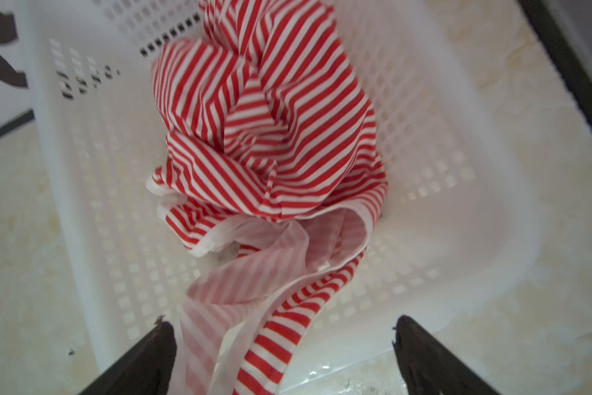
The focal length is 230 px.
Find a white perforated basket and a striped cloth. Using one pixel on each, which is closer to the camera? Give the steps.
White perforated basket: at (454, 246), depth: about 14.0 cm
Striped cloth: at (272, 171), depth: about 19.3 cm
Depths: 14.0 < 19.3
Answer: white perforated basket
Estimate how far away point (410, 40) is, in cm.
13.7
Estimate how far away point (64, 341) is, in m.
0.281
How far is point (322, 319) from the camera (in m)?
0.147
